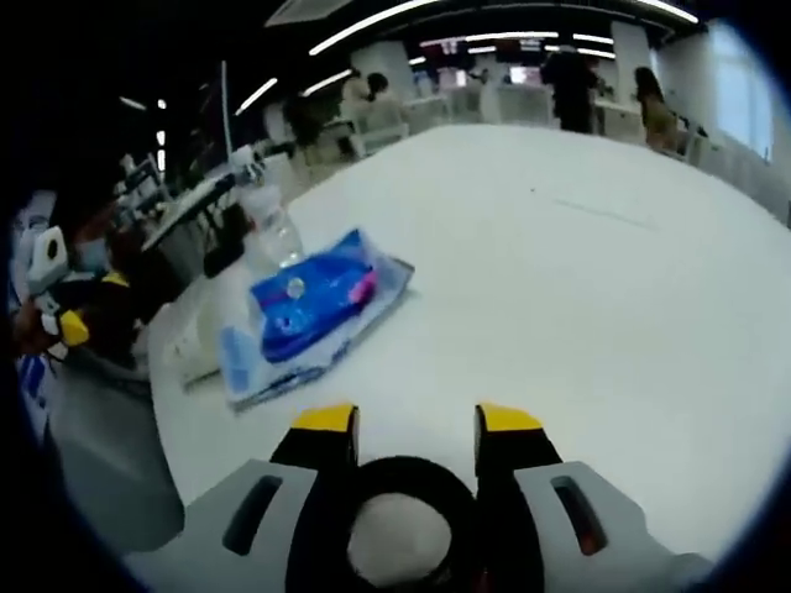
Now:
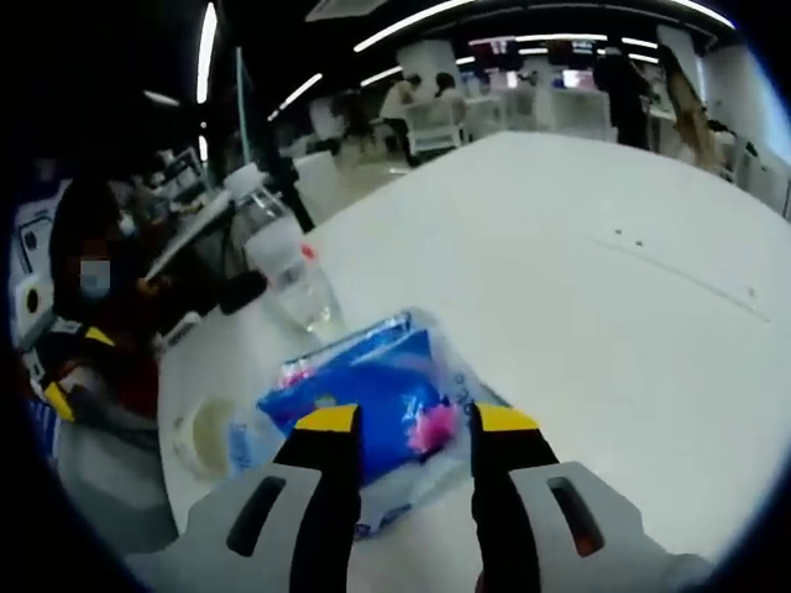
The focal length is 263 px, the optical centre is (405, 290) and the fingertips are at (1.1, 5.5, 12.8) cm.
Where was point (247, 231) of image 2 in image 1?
[241, 192]
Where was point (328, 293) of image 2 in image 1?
[295, 238]
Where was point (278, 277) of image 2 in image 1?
[262, 221]
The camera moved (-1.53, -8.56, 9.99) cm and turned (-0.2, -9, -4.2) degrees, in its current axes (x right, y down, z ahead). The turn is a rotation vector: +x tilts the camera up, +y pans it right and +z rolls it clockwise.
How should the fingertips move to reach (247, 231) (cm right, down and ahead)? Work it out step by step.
Match in image 1: (241, 192)
Lens distortion: too large to triangulate
Depth ≈ 18.9 cm
Right of the camera ≈ -13.3 cm
Down from the camera ≈ -5.0 cm
From the fingertips = (right, down, depth) - fingertips = (-13.3, -5.0, 18.9) - (1.1, 5.5, 12.8) = (-14.4, -10.5, 6.1) cm
Between the fingers? no
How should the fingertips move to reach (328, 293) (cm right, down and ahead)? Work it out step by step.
Match in image 1: (295, 238)
Lens distortion: too large to triangulate
Depth ≈ 24.6 cm
Right of the camera ≈ -7.5 cm
Down from the camera ≈ 0.2 cm
From the fingertips = (right, down, depth) - fingertips = (-7.5, 0.2, 24.6) - (1.1, 5.5, 12.8) = (-8.6, -5.3, 11.8) cm
Between the fingers? no
